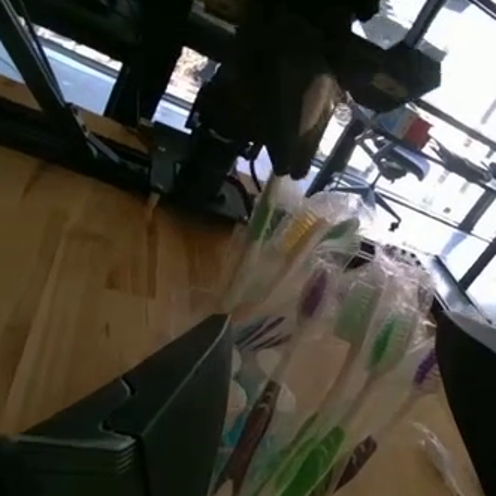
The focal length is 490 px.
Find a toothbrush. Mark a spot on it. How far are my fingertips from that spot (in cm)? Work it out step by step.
Where the fingertips would meet: at (342, 328), depth ≈ 10.9 cm
Toothbrush: at (314, 290), depth ≈ 23.4 cm
Ahead = object depth - fingertip depth = 23.4 - 10.9 = 12.5 cm
Right of the fingertips ≈ -0.2 cm
Down from the fingertips ≈ 0.3 cm
Total distance = sqrt(ahead^2 + right^2 + down^2) = sqrt(12.5^2 + (-0.2)^2 + 0.3^2) = 12.5 cm
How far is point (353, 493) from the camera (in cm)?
35.5
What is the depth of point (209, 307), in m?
0.449
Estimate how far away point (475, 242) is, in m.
3.814
